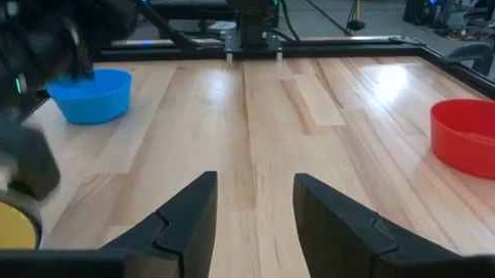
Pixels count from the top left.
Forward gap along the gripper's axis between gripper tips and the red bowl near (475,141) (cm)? about 21 centimetres
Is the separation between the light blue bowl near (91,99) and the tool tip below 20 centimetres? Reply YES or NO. NO
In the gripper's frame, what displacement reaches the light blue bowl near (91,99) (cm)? left 20 centimetres, down 7 centimetres, forward 34 centimetres
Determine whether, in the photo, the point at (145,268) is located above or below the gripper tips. below
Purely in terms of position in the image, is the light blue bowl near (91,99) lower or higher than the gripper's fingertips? higher
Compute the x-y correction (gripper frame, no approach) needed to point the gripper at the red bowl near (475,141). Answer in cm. right 24 centimetres, down 8 centimetres
